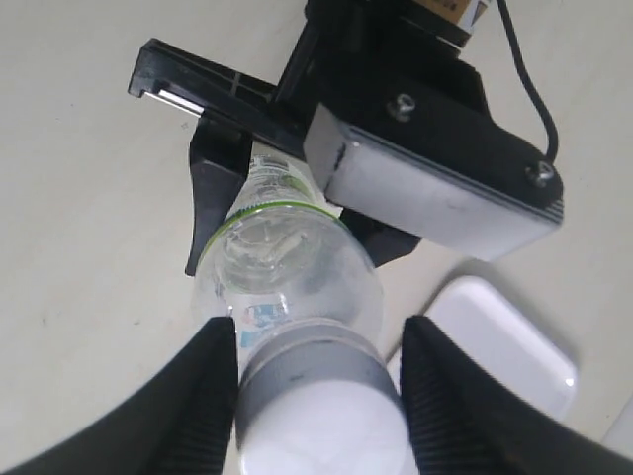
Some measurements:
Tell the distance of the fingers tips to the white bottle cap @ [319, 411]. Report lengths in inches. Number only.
1.5

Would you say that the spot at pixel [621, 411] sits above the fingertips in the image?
no

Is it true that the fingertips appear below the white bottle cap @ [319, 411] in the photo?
no

